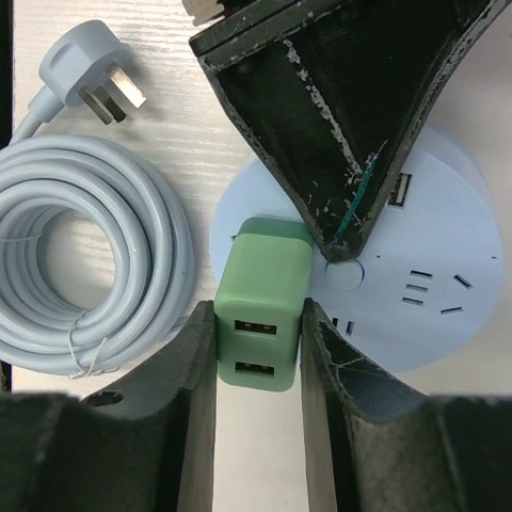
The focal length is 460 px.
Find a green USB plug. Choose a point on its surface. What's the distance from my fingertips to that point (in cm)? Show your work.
Where the fingertips would meet: at (260, 309), depth ≈ 15.0 cm
Green USB plug: at (262, 288), depth ≈ 13.3 cm
Forward = object depth - fingertip depth = 13.3 - 15.0 = -1.7 cm
Right of the fingertips ≈ 0.1 cm
Down from the fingertips ≈ -0.8 cm
Total distance = √(forward² + right² + down²) = √((-1.7)² + 0.1² + (-0.8)²) = 1.9 cm
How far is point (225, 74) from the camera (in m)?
0.121
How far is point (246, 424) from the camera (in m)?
0.243
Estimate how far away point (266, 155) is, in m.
0.137
